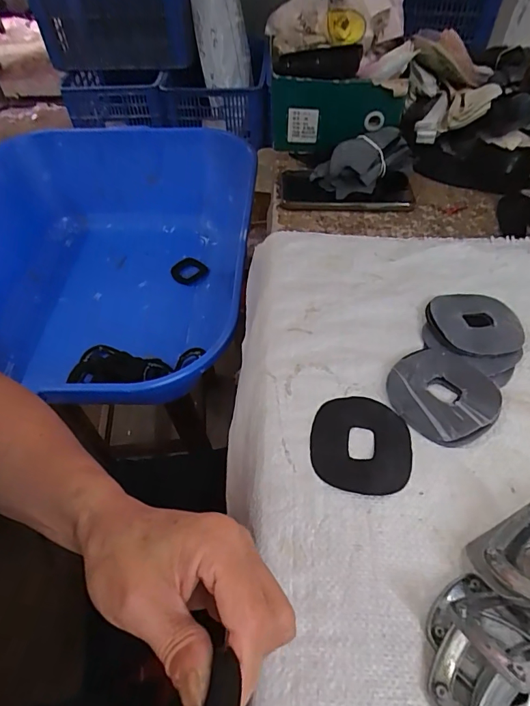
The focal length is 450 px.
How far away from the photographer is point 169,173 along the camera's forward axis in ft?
2.96

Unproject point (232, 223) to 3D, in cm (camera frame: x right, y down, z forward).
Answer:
(-6.2, -24.9, 86.0)

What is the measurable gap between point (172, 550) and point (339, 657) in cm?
13.7

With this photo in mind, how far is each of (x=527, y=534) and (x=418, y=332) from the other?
0.19 metres

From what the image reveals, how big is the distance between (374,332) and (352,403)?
84 millimetres

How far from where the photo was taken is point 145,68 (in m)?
1.81

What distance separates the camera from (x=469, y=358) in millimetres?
396

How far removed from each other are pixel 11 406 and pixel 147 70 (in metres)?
1.94

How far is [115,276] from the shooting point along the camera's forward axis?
0.85m

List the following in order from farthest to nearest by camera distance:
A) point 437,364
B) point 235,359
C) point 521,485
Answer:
1. point 235,359
2. point 437,364
3. point 521,485

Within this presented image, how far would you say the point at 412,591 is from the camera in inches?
11.18

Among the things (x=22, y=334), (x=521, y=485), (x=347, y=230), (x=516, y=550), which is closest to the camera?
(x=516, y=550)

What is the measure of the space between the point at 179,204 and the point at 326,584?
0.80 m

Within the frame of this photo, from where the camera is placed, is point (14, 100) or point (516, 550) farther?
point (14, 100)

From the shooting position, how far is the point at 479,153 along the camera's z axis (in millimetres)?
623

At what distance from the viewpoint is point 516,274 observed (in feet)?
1.54

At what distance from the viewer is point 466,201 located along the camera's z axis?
1.888 feet

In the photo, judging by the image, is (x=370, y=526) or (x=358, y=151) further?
(x=358, y=151)

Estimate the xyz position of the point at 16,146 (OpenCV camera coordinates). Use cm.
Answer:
(-45.8, -38.0, 82.2)

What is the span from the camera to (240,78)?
5.768ft

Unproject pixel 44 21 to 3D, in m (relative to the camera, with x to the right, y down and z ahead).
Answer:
(-0.805, -1.211, 1.633)

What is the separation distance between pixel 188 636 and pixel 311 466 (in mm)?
165

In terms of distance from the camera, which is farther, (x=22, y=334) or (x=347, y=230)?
(x=22, y=334)
